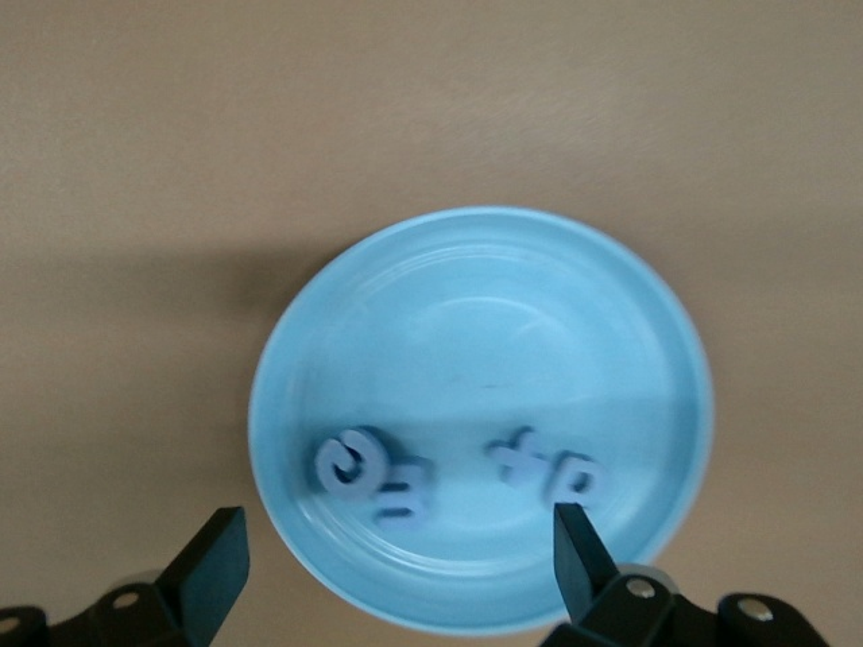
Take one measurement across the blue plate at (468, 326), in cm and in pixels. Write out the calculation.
Physical span ≈ 19.6 cm
Edges: (286, 541), (671, 293)
Span in the image = √((671 − 286)² + (541 − 293)²) = 458 px
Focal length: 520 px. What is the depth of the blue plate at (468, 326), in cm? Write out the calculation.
Distance = focal length × physical span ÷ span in the image = 520 × 19.6 ÷ 458 = 22.3 cm
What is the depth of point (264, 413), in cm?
21.7
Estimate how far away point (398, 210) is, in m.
0.224
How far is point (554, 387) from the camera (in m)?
0.241
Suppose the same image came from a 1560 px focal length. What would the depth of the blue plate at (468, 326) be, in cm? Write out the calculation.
Distance = focal length × physical span ÷ span in the image = 1560 × 19.6 ÷ 458 = 66.8 cm
